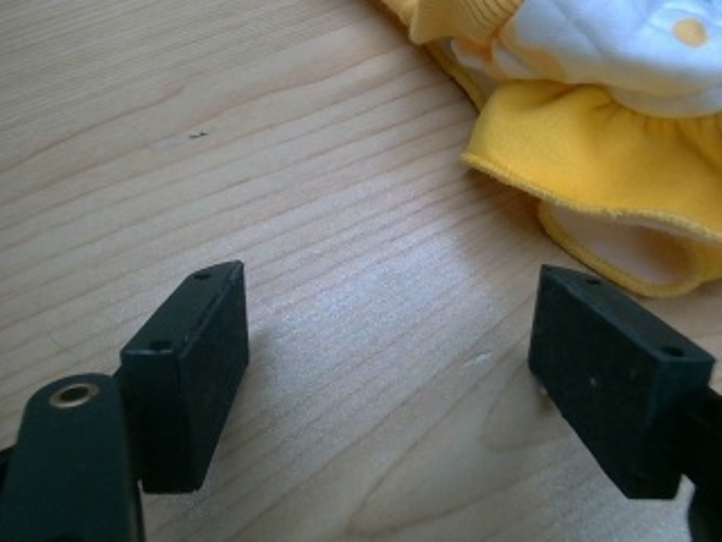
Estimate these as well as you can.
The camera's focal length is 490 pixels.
Of the two, the yellow frill at pixel (655, 170) and the point at (632, 495), which is closest to the camera? Reply in plain English. Answer: Between the yellow frill at pixel (655, 170) and the point at (632, 495), the one that comes first in depth is the point at (632, 495).
Looking at this photo, what's the depth of the point at (438, 267)? Reply in plain English. Answer: Measured from the camera, the point at (438, 267) is 11.9 centimetres away.
Based on this photo, what's the distance between the yellow frill at pixel (655, 170) and the point at (632, 495)? Reply in plain English. Answer: The vector from the yellow frill at pixel (655, 170) to the point at (632, 495) has a length of 6.8 centimetres.
Need to know if the point at (294, 342) is further from the camera than the point at (468, 190). Answer: No.
So how far is the point at (274, 116) from the point at (256, 82)? Reply in plain English. Answer: The point at (274, 116) and the point at (256, 82) sit about 1.6 centimetres from each other.
